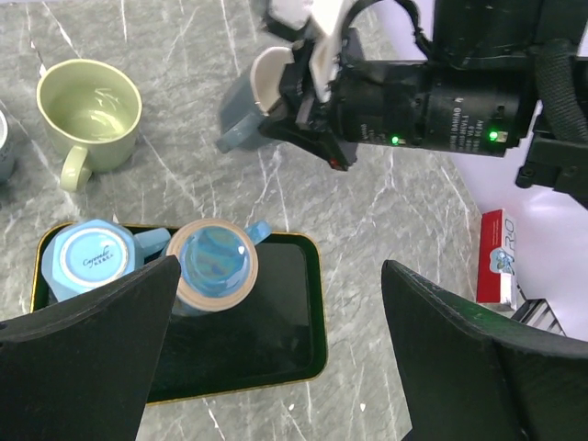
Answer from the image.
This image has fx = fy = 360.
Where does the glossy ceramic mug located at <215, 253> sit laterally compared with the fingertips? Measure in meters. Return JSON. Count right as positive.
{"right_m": -0.065}
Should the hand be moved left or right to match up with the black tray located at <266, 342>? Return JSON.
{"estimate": "left"}
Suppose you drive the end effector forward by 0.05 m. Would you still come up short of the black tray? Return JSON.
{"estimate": true}
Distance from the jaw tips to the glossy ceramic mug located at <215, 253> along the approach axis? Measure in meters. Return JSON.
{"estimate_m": 0.103}
